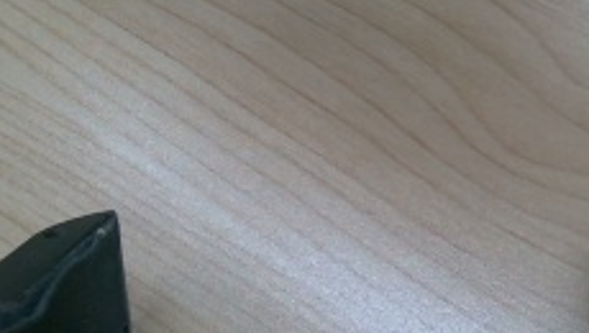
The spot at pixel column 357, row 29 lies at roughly 5.2 inches from the camera.
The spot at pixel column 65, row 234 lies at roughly 3.1 inches from the camera.
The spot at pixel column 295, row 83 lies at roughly 4.9 inches from the camera.
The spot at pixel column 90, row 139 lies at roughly 4.7 inches from the camera.
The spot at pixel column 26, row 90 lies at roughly 5.0 inches from the camera.
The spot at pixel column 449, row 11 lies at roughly 5.2 inches from the camera.
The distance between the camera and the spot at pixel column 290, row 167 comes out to 4.5 inches.
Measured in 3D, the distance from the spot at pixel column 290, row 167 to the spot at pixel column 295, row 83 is 0.8 inches.
